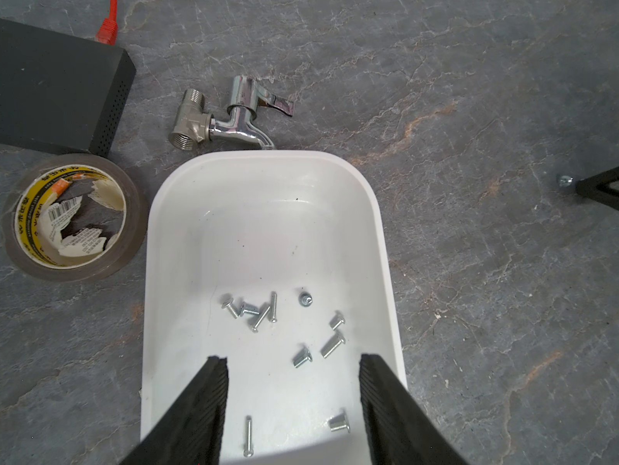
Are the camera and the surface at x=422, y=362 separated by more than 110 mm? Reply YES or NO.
YES
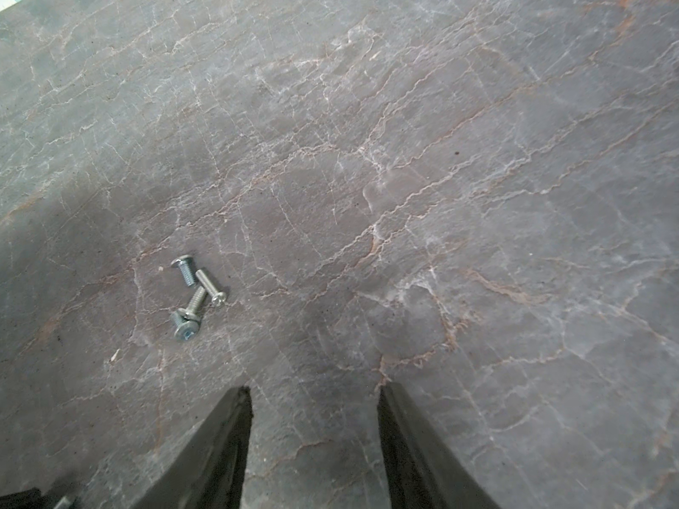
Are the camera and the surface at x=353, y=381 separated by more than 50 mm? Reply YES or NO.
YES
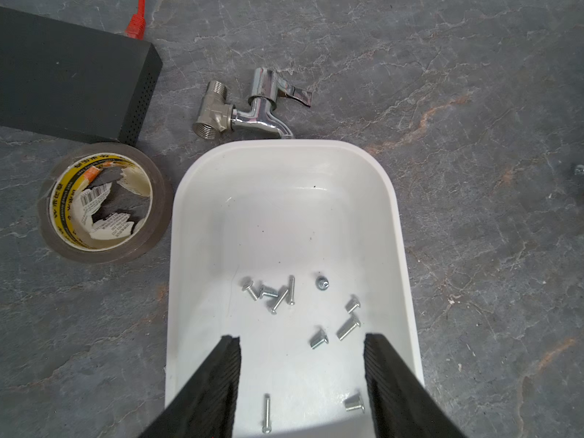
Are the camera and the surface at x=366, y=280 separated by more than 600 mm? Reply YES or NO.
NO
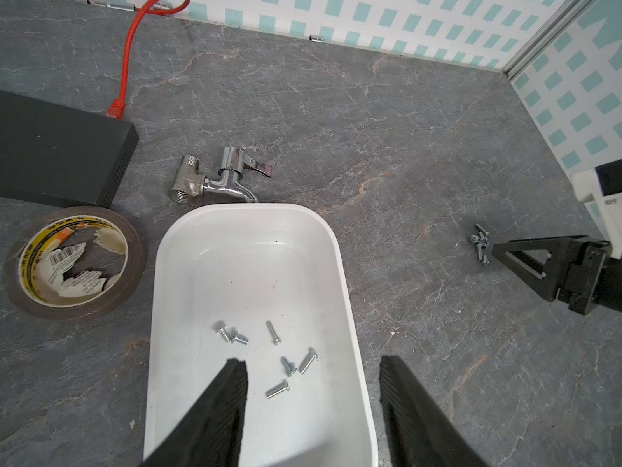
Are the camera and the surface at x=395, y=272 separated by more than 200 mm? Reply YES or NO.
YES
